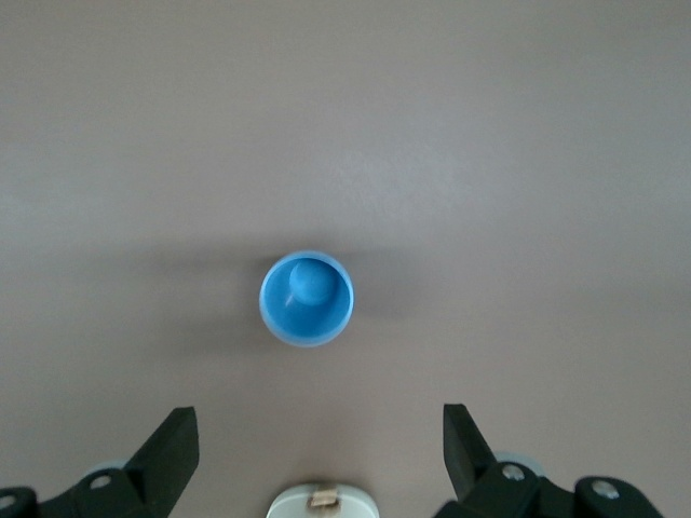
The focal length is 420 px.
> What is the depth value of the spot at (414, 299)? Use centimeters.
Around 47.1 centimeters
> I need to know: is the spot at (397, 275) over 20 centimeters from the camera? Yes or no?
Yes
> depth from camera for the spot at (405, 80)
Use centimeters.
Around 44.1 centimeters
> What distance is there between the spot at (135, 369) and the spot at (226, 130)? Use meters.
Around 0.290 meters
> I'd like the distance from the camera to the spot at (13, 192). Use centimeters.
Around 44.8 centimeters
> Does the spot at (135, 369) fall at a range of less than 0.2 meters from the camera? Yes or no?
No
